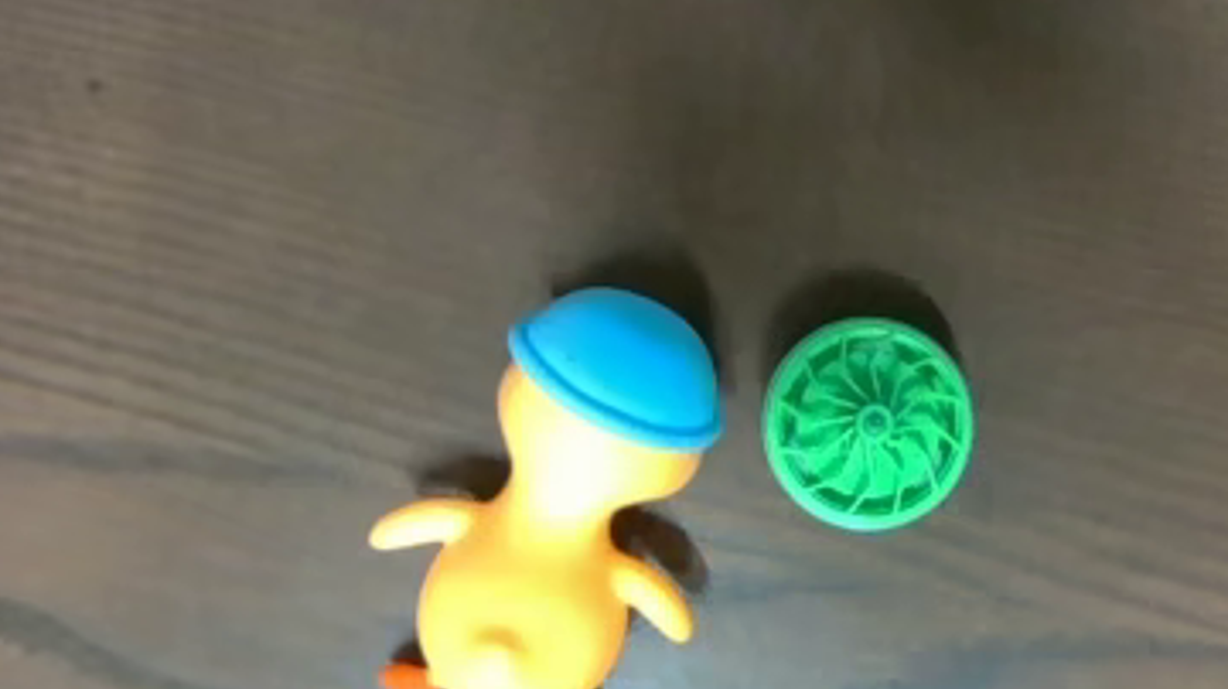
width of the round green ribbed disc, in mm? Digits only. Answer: 50
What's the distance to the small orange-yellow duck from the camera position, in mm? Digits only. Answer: 253
